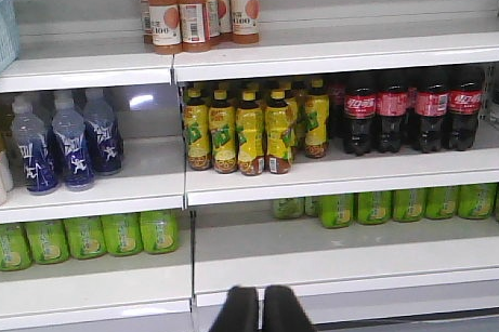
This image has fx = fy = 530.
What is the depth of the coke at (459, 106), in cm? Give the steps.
Actual span ≈ 7.7 cm
Opposite edges: (448, 105), (478, 110)
Span in the image = √((478 - 448)² + (110 - 105)²) = 30 px
Distance = focal length × actual span / span in the image = 530 × 7.7 / 30 = 136.0 cm
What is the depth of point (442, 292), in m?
1.398
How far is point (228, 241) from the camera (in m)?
1.516
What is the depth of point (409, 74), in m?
1.362
